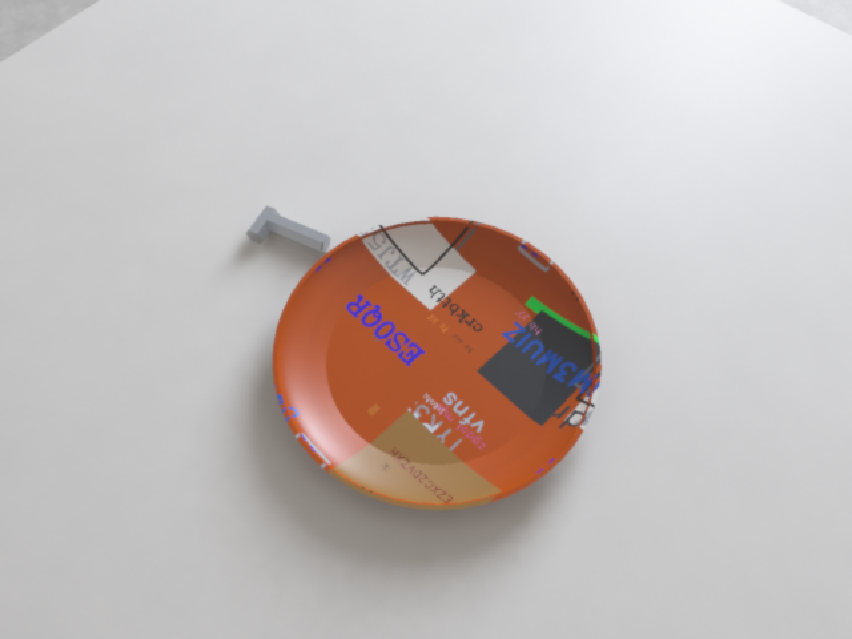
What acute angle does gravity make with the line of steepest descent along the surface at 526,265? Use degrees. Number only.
62
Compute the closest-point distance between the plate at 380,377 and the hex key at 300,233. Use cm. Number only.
1.1
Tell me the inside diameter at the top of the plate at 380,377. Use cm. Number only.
13.6
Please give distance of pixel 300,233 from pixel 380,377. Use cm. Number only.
8.3
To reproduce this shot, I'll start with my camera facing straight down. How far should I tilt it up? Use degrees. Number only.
30
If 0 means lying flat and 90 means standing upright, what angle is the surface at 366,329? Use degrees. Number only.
0
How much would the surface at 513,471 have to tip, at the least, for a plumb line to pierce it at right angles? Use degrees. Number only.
27
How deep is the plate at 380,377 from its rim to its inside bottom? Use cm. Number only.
1.1
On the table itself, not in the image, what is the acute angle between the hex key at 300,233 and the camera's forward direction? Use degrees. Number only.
65
